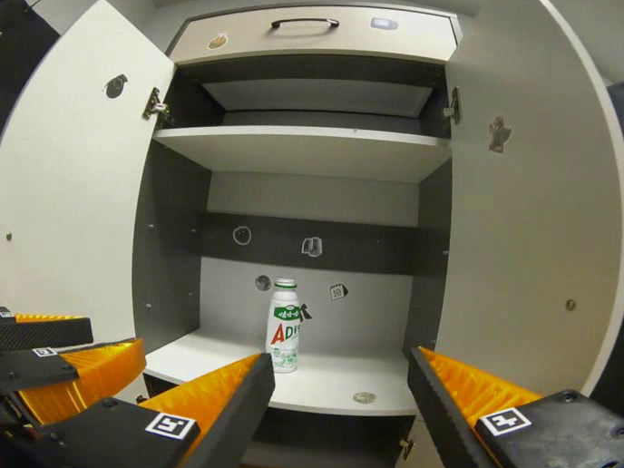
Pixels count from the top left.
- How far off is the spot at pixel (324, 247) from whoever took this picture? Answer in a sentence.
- It's about 24.2 inches away.
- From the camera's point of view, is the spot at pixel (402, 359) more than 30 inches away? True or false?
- False.
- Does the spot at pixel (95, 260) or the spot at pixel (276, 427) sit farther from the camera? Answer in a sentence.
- That would be the spot at pixel (276, 427).
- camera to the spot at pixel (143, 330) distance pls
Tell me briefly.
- About 16.6 inches from the camera.
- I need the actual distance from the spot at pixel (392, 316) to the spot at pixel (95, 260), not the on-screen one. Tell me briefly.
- approx 22.4 inches
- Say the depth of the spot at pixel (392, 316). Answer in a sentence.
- It's about 23.4 inches away.
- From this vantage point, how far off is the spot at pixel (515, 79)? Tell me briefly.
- Somewhere near 6.9 inches.
